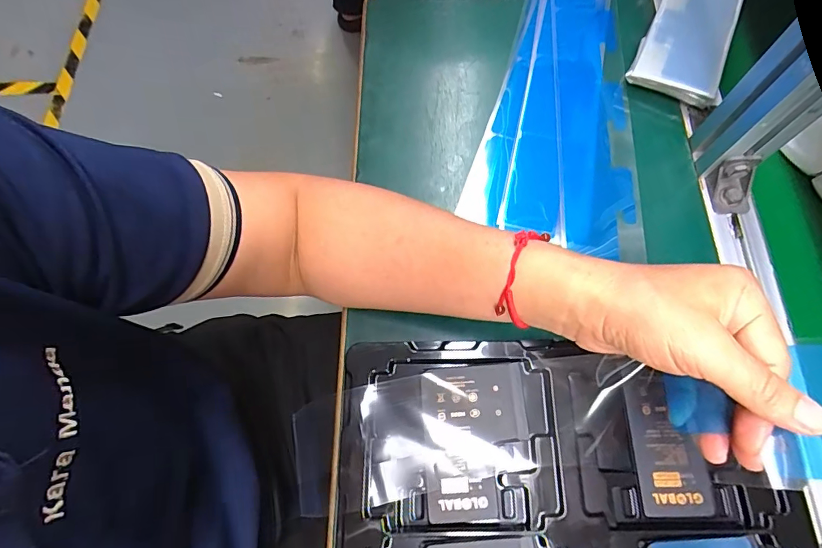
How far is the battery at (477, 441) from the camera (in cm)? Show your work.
Opposite edges: (476, 364), (476, 522)
Real span: about 10.1 cm
Span in pixels = 522 - 364 = 158 px
Focal length: about 440 px
Depth = focal length * real span / span in pixels = 440 * 10.1 / 158 = 28.1 cm
